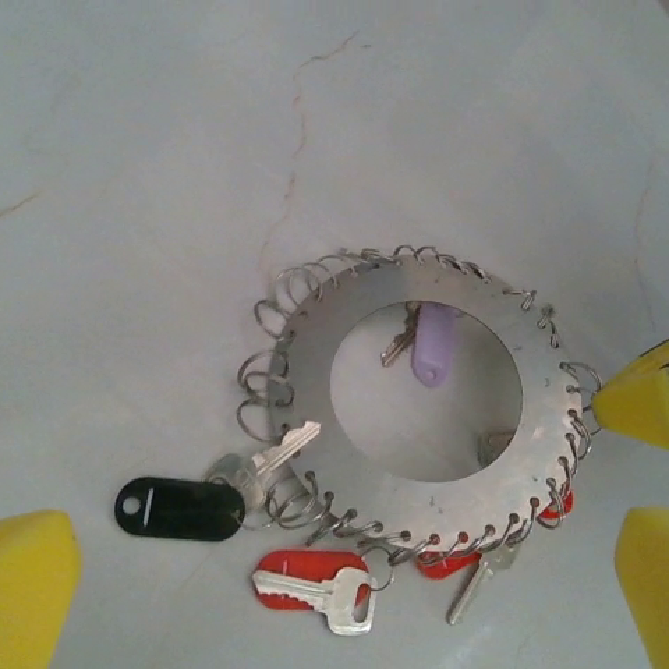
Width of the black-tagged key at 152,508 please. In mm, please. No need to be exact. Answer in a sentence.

The span of the black-tagged key at 152,508 from edge to edge is 21 mm.

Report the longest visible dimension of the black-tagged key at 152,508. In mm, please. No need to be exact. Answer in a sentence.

Measured end to end, the black-tagged key at 152,508 is approximately 47 mm.

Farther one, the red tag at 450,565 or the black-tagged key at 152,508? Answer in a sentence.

For the red tag at 450,565 versus the black-tagged key at 152,508, the deeper object is the red tag.

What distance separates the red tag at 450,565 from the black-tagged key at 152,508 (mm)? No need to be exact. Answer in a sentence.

The black-tagged key at 152,508 lies at a distance from the red tag at 450,565 of about 129 mm.

